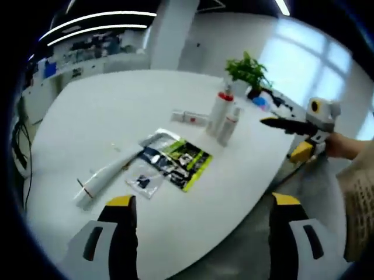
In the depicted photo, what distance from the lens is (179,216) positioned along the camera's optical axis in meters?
0.177

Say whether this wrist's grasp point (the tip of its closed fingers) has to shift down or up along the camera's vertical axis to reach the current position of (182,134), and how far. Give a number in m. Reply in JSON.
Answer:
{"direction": "up", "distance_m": 0.074}

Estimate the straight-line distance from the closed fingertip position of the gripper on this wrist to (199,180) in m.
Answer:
0.121

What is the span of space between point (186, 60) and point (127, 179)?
3.507 meters

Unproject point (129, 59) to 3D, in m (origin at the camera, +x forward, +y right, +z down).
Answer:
(0.818, -0.646, -0.787)

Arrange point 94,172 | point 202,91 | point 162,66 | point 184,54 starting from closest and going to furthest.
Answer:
point 94,172, point 202,91, point 162,66, point 184,54

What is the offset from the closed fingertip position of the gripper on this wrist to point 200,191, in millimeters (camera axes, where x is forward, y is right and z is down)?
(99, 6, 42)

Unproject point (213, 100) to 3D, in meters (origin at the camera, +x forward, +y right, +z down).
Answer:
(0.630, 0.079, -0.229)

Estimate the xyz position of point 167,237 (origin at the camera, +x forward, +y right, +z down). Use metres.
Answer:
(0.145, -0.047, 0.143)

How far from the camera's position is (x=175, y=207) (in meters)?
0.188

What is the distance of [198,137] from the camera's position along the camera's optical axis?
0.349m

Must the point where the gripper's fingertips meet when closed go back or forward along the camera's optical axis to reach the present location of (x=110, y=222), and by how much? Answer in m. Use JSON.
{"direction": "back", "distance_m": 0.067}

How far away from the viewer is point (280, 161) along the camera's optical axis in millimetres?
374

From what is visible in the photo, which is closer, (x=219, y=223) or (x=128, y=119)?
(x=219, y=223)

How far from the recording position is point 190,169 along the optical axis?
10.06 inches

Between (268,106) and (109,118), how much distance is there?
99.3cm

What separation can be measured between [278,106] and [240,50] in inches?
65.54

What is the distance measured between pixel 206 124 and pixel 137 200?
0.299 meters

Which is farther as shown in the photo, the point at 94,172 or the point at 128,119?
the point at 128,119

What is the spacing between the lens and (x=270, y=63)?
159.4 centimetres

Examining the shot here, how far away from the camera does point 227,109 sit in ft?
1.040

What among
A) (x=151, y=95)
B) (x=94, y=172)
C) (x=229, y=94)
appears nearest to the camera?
(x=94, y=172)

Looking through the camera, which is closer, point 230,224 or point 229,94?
point 230,224

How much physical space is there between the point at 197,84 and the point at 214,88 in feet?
0.484

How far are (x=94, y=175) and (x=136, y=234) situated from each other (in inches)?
4.64

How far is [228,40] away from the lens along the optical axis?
1.911 meters

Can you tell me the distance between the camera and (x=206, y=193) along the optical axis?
8.80 inches
